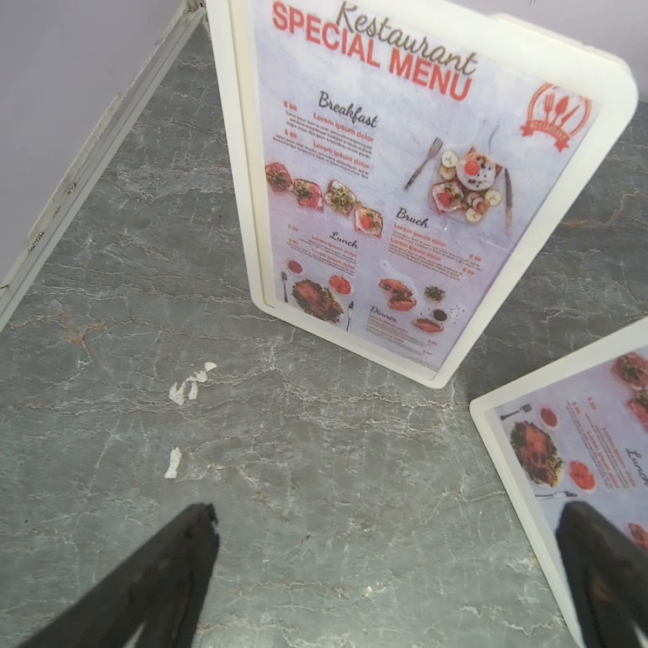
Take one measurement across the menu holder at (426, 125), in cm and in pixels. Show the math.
Physical span ≈ 16.6 cm
Edge pixels: (219, 83), (549, 234)
Span in the image = √((549 - 219)² + (234 - 83)²) = 363 px
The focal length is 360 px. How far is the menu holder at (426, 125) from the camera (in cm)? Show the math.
Distance from the camera = focal length × physical span / span in the image = 360 × 16.6 / 363 = 16.5 cm
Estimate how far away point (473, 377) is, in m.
0.300
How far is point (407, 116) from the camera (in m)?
0.151
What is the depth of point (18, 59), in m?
0.304
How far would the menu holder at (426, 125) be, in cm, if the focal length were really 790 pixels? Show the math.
Distance from the camera = focal length × physical span / span in the image = 790 × 16.6 / 363 = 36.1 cm
